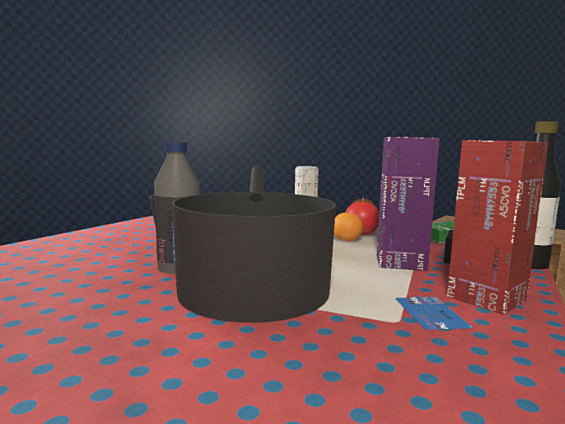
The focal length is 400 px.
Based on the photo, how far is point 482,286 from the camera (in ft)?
1.552

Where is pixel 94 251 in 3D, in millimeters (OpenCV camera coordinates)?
(-317, 67, 687)

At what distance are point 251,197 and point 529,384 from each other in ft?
1.324

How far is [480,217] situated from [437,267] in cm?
18.3

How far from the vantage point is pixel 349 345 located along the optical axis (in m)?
0.383

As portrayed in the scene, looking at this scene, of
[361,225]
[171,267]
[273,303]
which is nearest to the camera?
[273,303]

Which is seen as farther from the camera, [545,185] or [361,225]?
[361,225]

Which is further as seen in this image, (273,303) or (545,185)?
(545,185)

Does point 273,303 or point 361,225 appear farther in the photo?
point 361,225

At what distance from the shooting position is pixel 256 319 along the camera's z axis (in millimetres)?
427

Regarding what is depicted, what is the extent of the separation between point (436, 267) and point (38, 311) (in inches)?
21.32

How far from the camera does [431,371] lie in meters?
0.341

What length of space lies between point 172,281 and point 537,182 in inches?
18.62

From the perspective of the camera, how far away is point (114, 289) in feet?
1.701

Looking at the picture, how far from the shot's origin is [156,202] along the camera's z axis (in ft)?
1.891

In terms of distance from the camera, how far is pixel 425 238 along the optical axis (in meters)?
0.604

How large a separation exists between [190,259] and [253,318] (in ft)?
0.306

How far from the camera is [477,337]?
402mm

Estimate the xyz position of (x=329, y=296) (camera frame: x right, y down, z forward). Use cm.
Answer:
(6.0, 10.6, 50.5)

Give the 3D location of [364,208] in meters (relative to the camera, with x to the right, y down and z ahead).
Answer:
(0.166, -0.007, 0.812)

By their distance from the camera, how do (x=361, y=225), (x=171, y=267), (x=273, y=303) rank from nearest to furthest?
1. (x=273, y=303)
2. (x=171, y=267)
3. (x=361, y=225)

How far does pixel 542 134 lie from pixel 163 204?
1.906 ft

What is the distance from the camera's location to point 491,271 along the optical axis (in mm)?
463
